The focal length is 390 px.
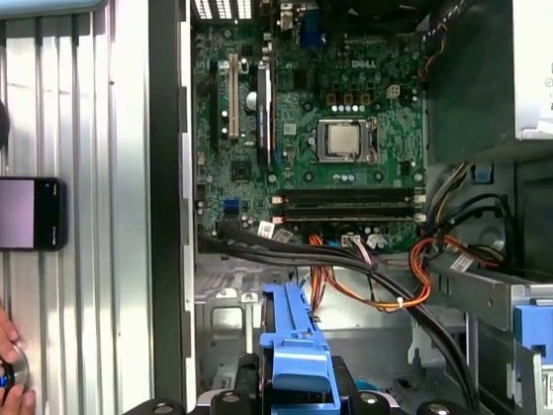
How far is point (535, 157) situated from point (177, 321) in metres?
0.37

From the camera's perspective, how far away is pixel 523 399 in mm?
261

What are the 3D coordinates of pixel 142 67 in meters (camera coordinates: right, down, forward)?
(-0.148, -0.154, 0.431)

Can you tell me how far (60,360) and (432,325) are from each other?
1.275 ft

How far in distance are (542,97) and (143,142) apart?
36.9 centimetres

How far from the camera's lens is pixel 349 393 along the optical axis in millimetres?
115

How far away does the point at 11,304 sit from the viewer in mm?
419

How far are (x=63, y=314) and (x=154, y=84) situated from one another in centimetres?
30.0

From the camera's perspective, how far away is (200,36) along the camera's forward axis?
419mm

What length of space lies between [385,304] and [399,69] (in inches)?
9.93

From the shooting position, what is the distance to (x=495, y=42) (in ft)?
1.01

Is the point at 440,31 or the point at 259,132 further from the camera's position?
the point at 440,31

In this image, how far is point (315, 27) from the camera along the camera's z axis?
1.311 feet

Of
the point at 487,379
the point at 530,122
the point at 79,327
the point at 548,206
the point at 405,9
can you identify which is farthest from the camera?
the point at 79,327

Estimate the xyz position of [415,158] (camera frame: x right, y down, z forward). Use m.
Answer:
(0.150, -0.052, 0.426)

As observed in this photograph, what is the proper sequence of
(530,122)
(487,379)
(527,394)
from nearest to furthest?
(527,394)
(530,122)
(487,379)

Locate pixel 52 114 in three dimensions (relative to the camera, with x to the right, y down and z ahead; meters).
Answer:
(-0.247, -0.103, 0.427)

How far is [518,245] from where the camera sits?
1.400 ft

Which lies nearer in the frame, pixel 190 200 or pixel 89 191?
pixel 190 200

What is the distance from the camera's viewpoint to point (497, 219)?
43.8cm

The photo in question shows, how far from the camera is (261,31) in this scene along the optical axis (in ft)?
1.38

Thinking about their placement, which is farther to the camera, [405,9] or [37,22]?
[37,22]

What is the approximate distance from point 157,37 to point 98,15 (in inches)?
8.91
